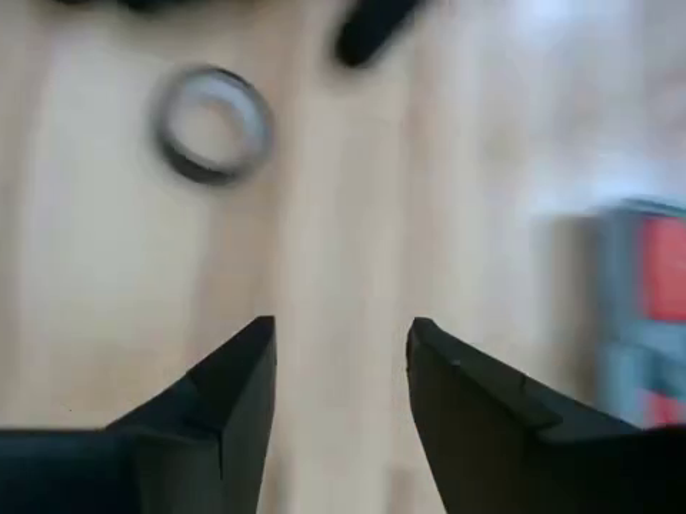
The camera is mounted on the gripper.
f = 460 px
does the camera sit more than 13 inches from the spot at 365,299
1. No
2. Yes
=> 1
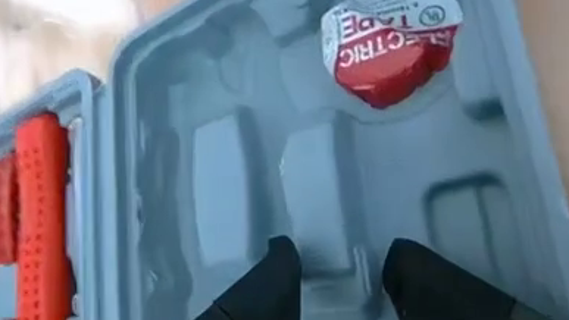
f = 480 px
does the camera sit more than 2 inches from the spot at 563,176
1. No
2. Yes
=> 2
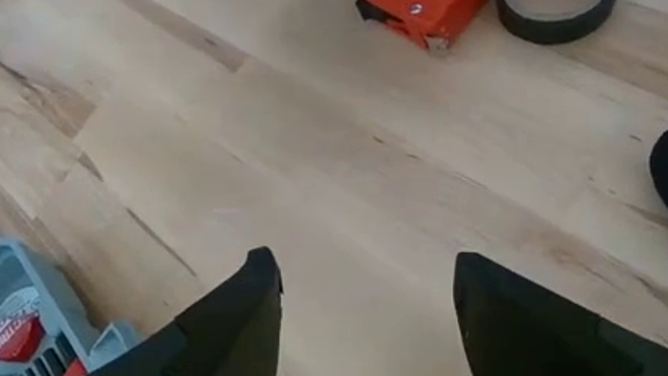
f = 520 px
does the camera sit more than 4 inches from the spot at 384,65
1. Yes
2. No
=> 1
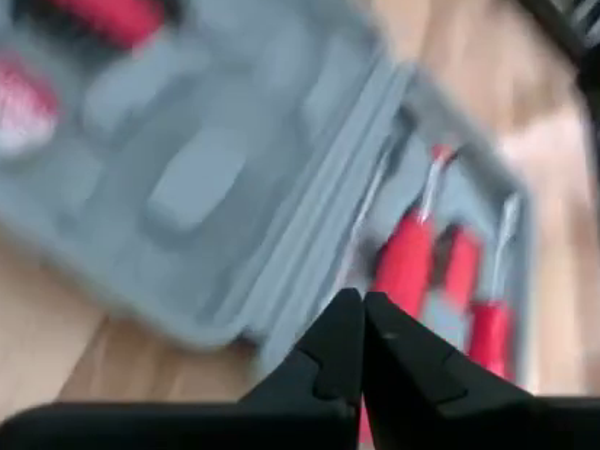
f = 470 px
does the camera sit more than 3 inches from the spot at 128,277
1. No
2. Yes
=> 2
